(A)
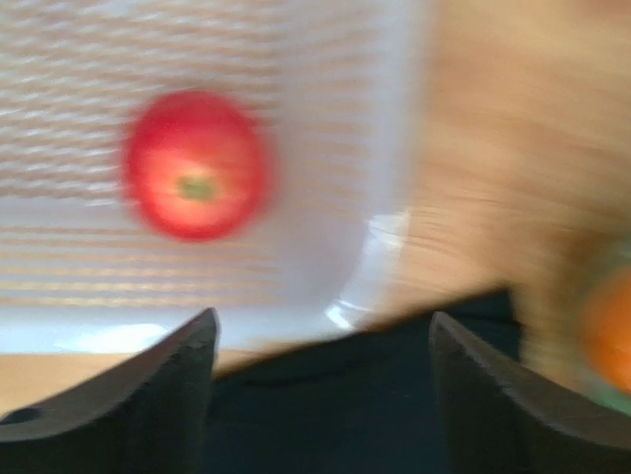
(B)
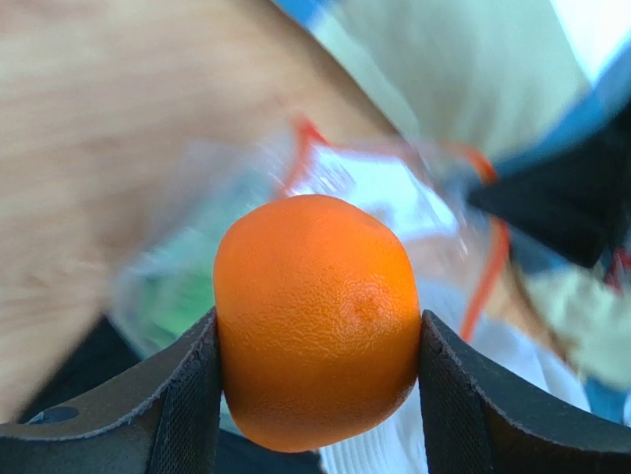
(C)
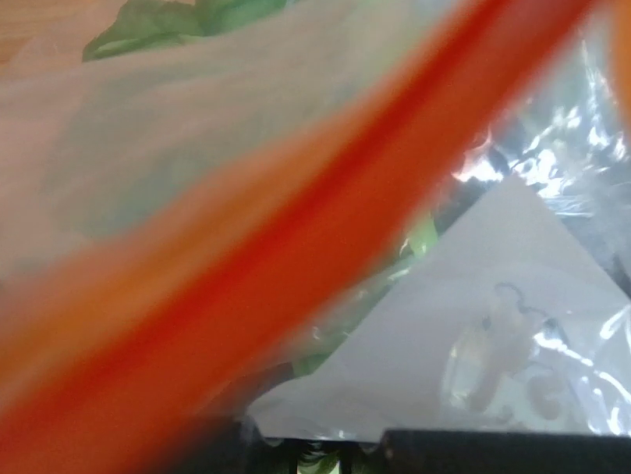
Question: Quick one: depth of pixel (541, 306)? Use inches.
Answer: 10.4

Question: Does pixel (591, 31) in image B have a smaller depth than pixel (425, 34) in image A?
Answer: no

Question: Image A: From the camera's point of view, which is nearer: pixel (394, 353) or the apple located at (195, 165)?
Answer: apple located at (195, 165)

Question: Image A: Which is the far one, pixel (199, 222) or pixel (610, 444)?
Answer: pixel (199, 222)

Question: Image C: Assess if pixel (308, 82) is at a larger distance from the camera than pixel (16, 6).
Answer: yes

